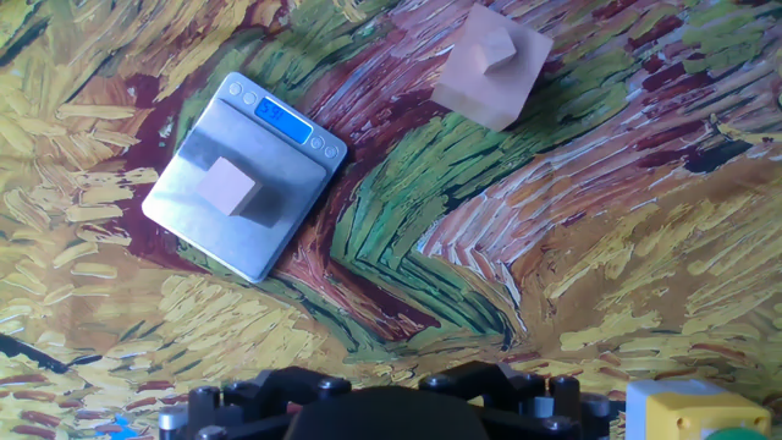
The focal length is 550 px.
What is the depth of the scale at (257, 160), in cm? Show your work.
Physical size: about 12.4 cm
Opposite edges: (198, 247), (291, 108)
Size in the image = sqrt((291 - 198)^2 + (247 - 108)^2) = 167 px
Depth = focal length * physical size / size in the image = 550 * 12.4 / 167 = 40.8 cm
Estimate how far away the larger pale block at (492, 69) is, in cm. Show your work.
Physical size: about 5.7 cm
Opposite edges: (452, 50), (530, 88)
Size in the image = sqrt((530 - 452)^2 + (88 - 50)^2) = 87 px
Depth = focal length * physical size / size in the image = 550 * 5.7 / 87 = 36.0 cm
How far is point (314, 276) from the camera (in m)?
0.418
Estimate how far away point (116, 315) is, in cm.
41.9
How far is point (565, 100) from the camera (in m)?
0.425
